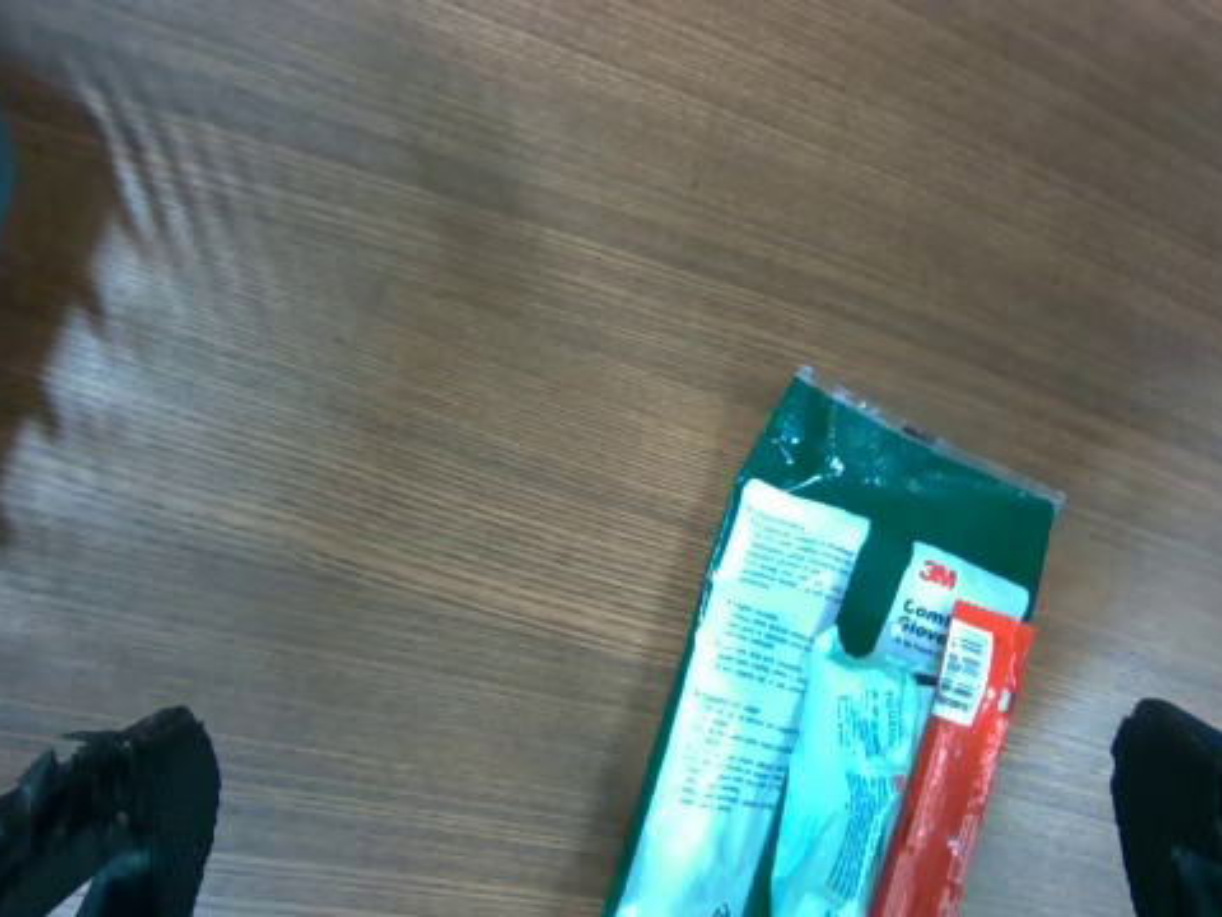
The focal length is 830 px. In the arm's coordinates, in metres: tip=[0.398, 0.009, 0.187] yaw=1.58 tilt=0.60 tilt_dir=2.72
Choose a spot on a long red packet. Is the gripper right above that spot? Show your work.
Long red packet: pixel (991, 640)
Spot straight below the gripper: (524, 601)
Offset right in the picture ≈ 0.179 m
Offset up in the picture ≈ -0.017 m
Picture right, in the arm's axes = (cos(yaw), sin(yaw)) = (cos(1.58), sin(1.58)) = (-0.009, 1.000)
Picture up, in the arm's axes = (-sin(yaw), cos(yaw)) = (-1.000, -0.009)
Move = offset right * picture right + offset up * picture up = 0.179 * (-0.009, 1.000) + (-0.017) * (-1.000, -0.009) = (0.015, 0.179) m
Target = tip + move = (0.398, 0.009) + (0.015, 0.179) = (0.413, 0.188) m
Distance to move = sqrt(0.015^2 + 0.179^2) = 0.180 m
Lined up (within 0.02 m)? 0.180 >= 0.02, so no
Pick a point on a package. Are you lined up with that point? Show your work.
Package: pixel (861, 704)
Spot straight below the gripper: (524, 601)
Offset right in the picture ≈ 0.112 m
Offset up in the picture ≈ -0.034 m
Picture right, in the arm's axes = (cos(yaw), sin(yaw)) = (cos(1.58), sin(1.58)) = (-0.009, 1.000)
Picture up, in the arm's axes = (-sin(yaw), cos(yaw)) = (-1.000, -0.009)
Move = offset right * picture right + offset up * picture up = 0.112 * (-0.009, 1.000) + (-0.034) * (-1.000, -0.009) = (0.033, 0.112) m
Target = tip + move = (0.398, 0.009) + (0.033, 0.112) = (0.431, 0.121) m
Distance to move = sqrt(0.033^2 + 0.112^2) = 0.117 m
Lined up (within 0.02 m)? 0.117 >= 0.02, so no
